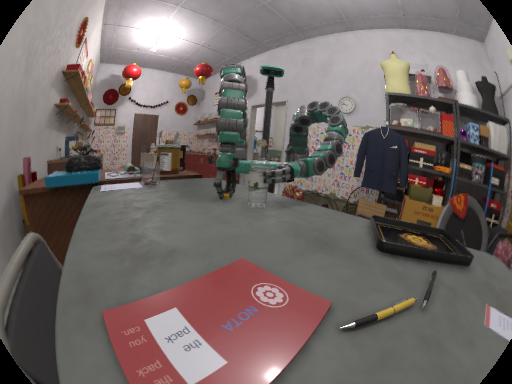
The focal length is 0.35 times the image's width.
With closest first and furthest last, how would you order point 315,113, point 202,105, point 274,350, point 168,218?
point 274,350 → point 168,218 → point 315,113 → point 202,105

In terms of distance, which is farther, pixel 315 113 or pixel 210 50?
pixel 210 50

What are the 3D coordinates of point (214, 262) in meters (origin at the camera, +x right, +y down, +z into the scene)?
(-0.064, 0.108, 0.253)

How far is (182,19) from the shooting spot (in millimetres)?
1973

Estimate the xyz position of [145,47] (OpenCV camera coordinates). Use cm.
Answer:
(-264.7, -346.2, 265.5)

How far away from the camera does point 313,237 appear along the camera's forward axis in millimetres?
370

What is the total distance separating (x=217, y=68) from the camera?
4322mm

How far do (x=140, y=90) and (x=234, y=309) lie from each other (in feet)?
19.28

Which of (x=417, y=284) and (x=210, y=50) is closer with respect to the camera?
(x=417, y=284)

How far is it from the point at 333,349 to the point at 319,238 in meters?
0.27

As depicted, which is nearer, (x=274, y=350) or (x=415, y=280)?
(x=274, y=350)

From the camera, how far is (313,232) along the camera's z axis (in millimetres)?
397

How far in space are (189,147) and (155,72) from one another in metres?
2.82

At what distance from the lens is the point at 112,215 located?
34.9 centimetres

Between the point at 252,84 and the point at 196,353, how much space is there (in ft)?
14.76

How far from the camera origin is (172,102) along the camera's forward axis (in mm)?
4698

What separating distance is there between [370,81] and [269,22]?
2.08m

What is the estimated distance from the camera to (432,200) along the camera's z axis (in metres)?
1.16

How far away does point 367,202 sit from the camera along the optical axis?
192.9 cm

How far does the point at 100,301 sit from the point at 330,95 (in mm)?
3308

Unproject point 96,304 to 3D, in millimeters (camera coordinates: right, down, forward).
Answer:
(-180, 127, 113)

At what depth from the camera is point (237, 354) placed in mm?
104

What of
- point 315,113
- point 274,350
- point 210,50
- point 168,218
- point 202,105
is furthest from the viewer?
point 202,105
